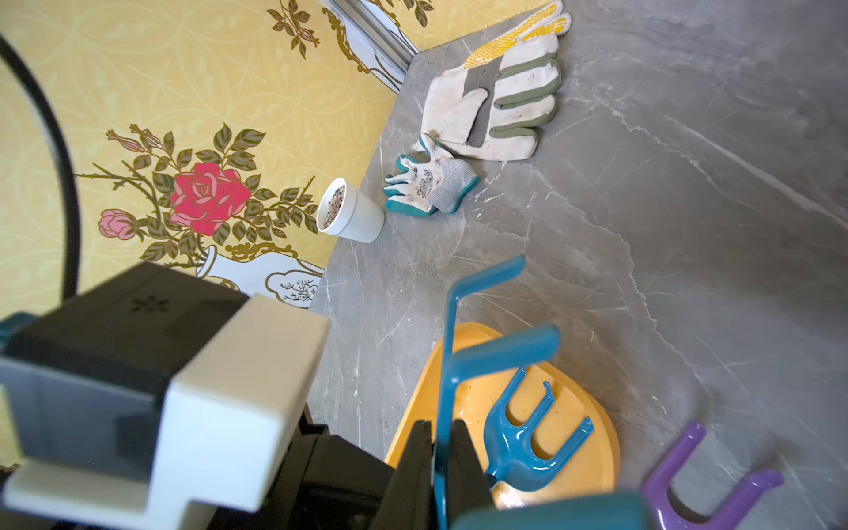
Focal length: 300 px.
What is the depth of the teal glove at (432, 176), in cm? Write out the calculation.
Actual size ~ 11.0 cm
Opposite edges: (406, 214), (450, 153)
Size in pixels = sqrt((450 - 406)**2 + (214 - 153)**2) = 75 px
Distance = focal length * actual size / size in pixels = 300 * 11.0 / 75 = 44.0 cm
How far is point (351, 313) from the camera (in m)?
0.52
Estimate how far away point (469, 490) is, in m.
0.07
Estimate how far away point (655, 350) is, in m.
0.22
